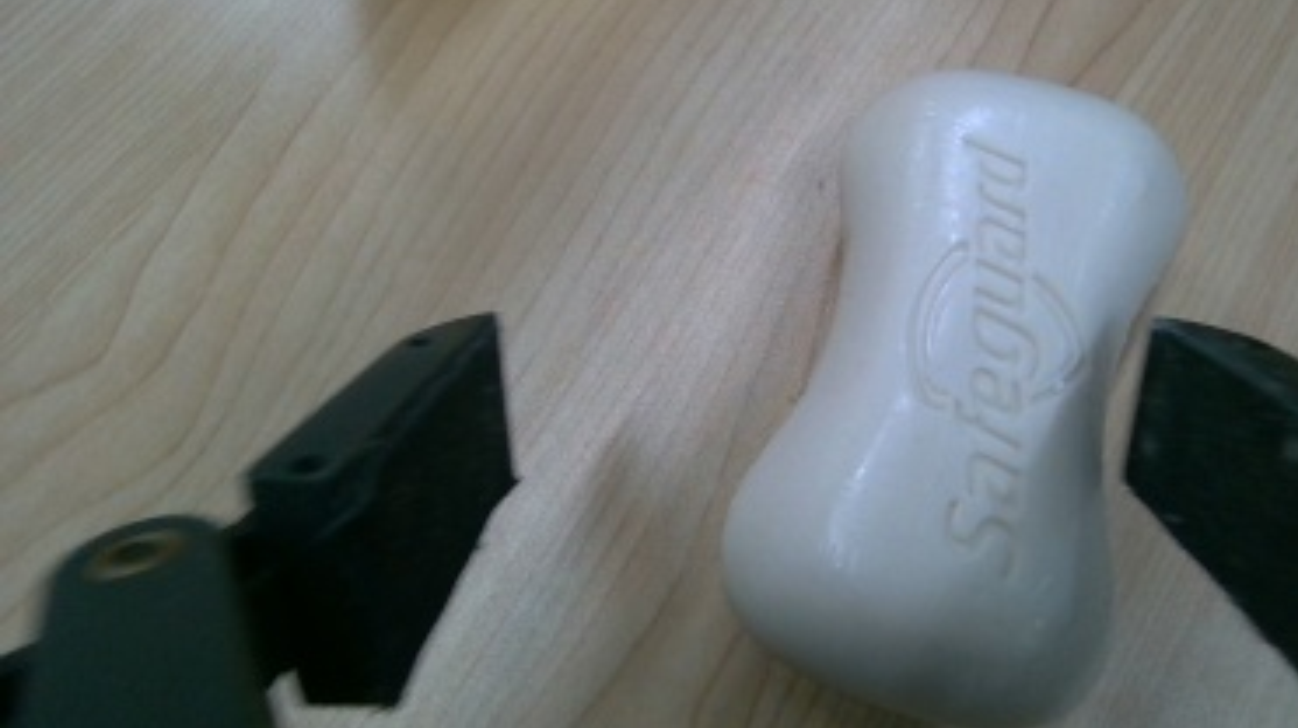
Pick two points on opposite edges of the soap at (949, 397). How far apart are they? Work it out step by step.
Real span ≈ 8.9 cm
Edge pixels: (893, 709), (1007, 78)
Span in the image = √((1007 − 893)² + (709 − 78)²) = 641 px
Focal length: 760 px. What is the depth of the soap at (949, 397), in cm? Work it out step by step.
Depth = focal length × real span ÷ span in the image = 760 × 8.9 ÷ 641 = 10.6 cm
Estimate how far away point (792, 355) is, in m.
0.127
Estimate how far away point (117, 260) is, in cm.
14.1
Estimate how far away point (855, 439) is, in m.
0.100
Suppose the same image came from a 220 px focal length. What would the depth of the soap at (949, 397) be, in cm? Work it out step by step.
Depth = focal length × real span ÷ span in the image = 220 × 8.9 ÷ 641 = 3.1 cm
